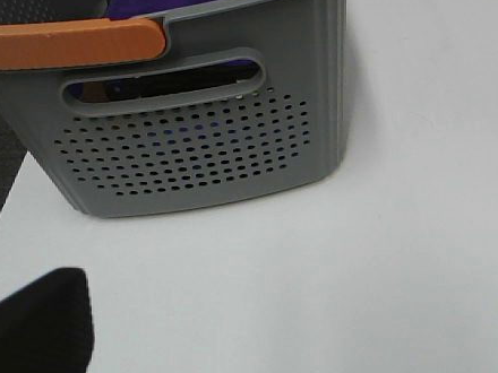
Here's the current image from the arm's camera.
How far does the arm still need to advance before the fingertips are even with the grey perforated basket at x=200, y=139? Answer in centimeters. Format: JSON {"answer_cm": 25.2}
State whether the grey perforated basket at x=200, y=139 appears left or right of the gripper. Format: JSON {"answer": "left"}
